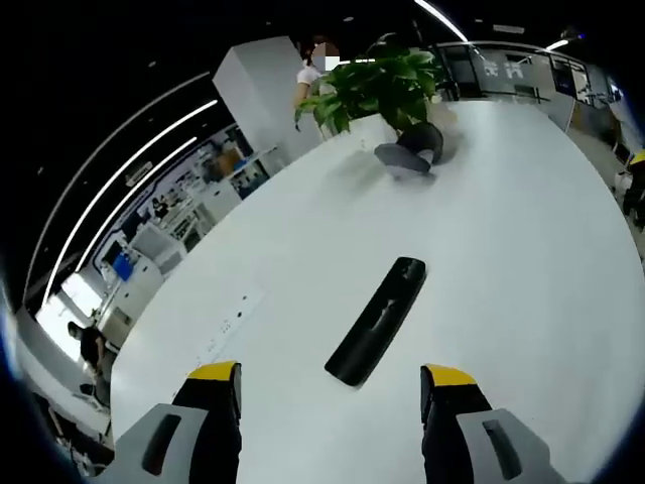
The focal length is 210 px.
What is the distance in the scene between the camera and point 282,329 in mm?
254

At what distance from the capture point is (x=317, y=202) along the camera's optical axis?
0.47 metres

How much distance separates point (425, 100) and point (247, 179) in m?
3.48

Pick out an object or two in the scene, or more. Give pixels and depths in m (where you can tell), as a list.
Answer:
- potted green plant [381, 86]: 0.317 m
- dark headset [411, 151]
- white table [524, 262]
- long black remote control [380, 319]: 0.200 m

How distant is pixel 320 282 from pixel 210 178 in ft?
10.09

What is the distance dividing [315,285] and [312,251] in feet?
0.25

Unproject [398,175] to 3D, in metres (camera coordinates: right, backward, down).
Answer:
(0.135, -0.407, -0.176)

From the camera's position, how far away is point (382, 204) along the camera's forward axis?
0.36 meters

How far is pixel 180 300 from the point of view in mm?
453

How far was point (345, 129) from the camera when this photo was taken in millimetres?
458

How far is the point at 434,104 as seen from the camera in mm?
333

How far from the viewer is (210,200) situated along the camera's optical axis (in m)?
2.06

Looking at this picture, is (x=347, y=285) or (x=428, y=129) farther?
(x=428, y=129)

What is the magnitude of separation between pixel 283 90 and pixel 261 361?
3.20 m

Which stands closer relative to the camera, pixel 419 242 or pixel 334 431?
pixel 334 431

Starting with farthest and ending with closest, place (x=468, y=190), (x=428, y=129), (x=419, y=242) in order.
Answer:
(x=428, y=129) → (x=468, y=190) → (x=419, y=242)

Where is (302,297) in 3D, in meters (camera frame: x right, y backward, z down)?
(-0.041, -0.278, 0.050)

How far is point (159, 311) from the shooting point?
49.0cm
